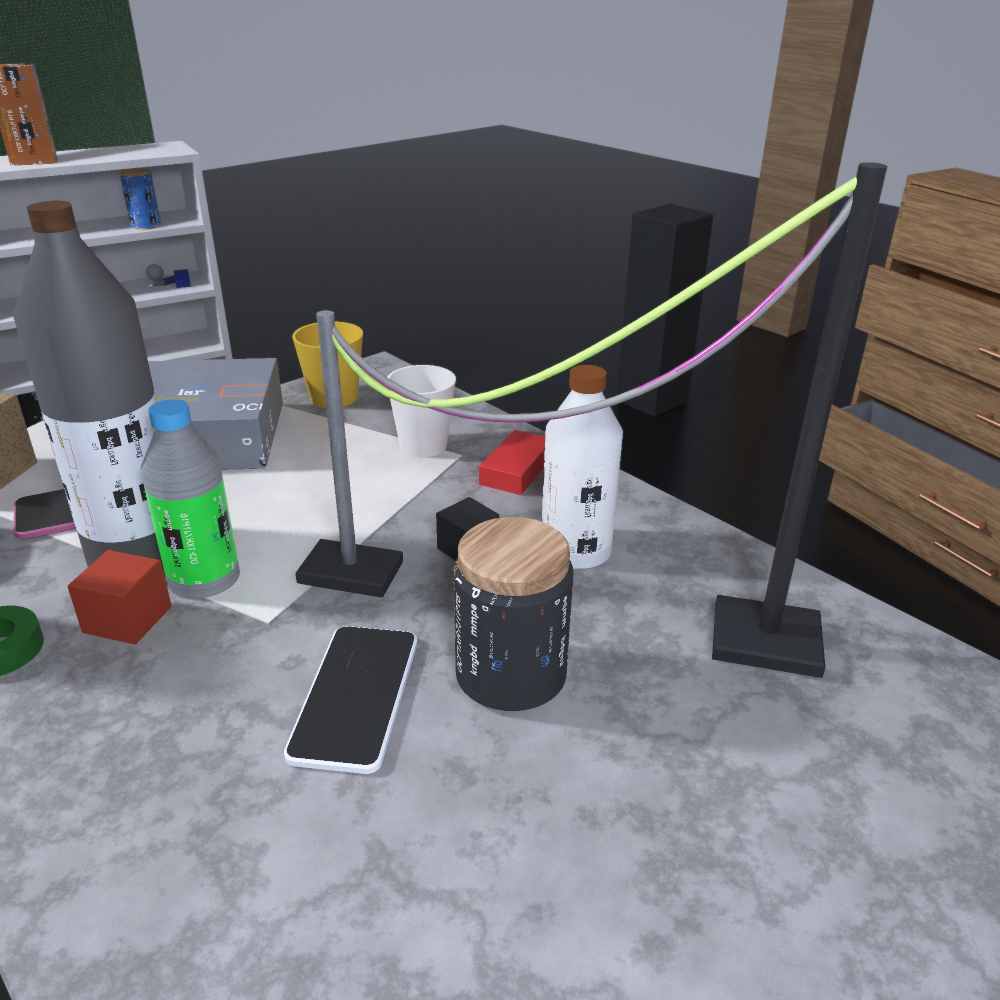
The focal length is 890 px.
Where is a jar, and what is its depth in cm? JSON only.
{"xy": [512, 613], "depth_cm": 59.8}
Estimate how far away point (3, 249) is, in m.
1.877
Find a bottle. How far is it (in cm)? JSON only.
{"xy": [89, 383], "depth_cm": 68.4}
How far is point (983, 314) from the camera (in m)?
1.686
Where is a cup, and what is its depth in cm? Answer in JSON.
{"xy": [422, 422], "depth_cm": 94.0}
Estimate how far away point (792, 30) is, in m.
2.773
